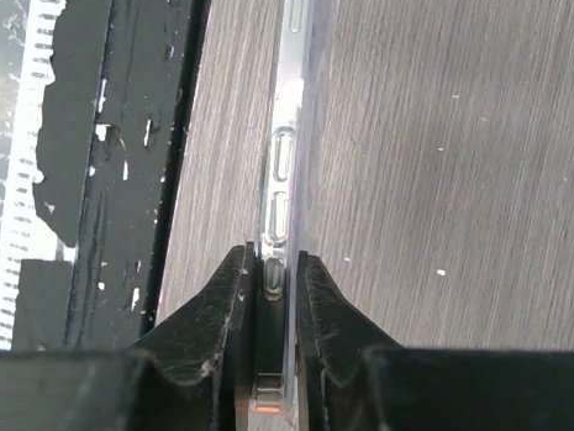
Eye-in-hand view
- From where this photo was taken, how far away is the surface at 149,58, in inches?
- 14.9 in
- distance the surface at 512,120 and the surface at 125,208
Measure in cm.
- 27.4 cm
